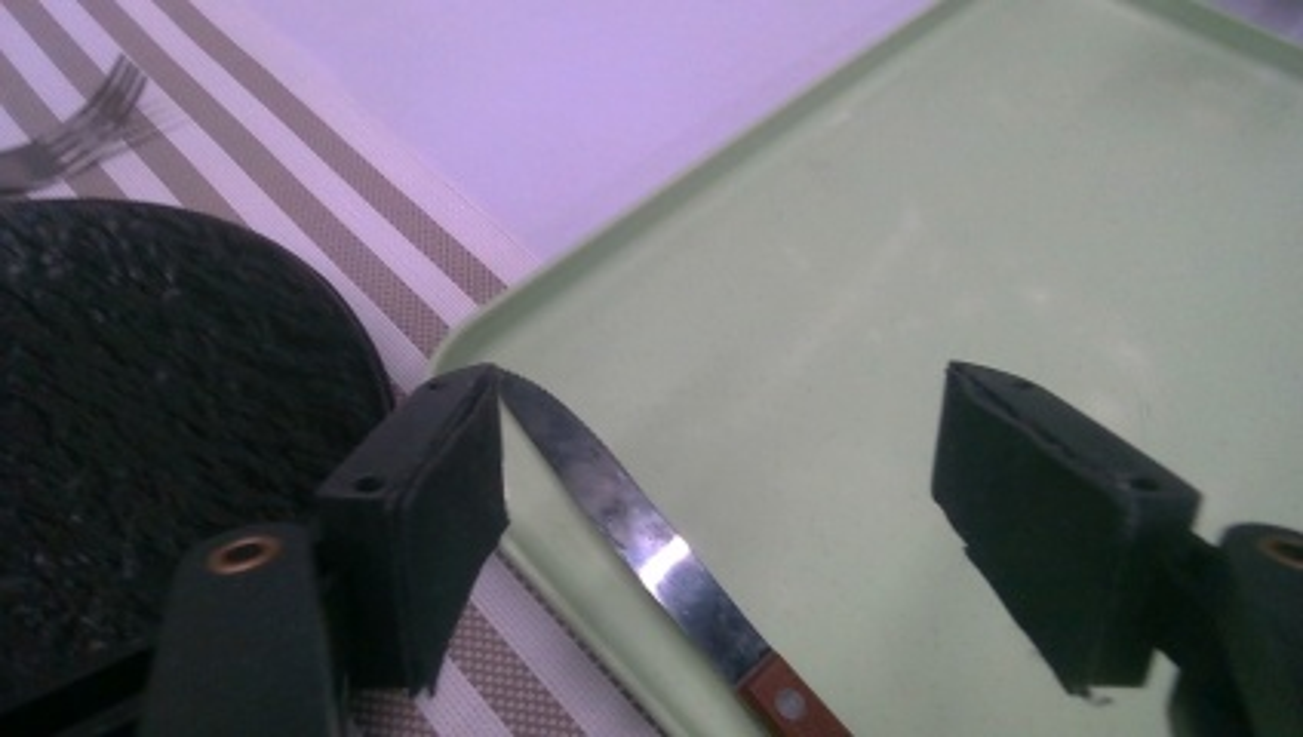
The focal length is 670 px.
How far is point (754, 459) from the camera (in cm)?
18.1
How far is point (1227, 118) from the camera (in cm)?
27.4
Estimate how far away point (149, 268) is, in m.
0.18
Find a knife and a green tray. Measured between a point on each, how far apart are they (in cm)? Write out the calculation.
Knife: pixel (680, 584), depth ≈ 16.0 cm
Green tray: pixel (1012, 207), depth ≈ 23.9 cm
Gap in the image plane ≈ 16.5 cm
Depth gap = 23.9 - 16.0 = 7.9 cm
Distance = √(gap in the image plane² + depth gap²) = √(16.5² + 7.9²) = 18.3 cm
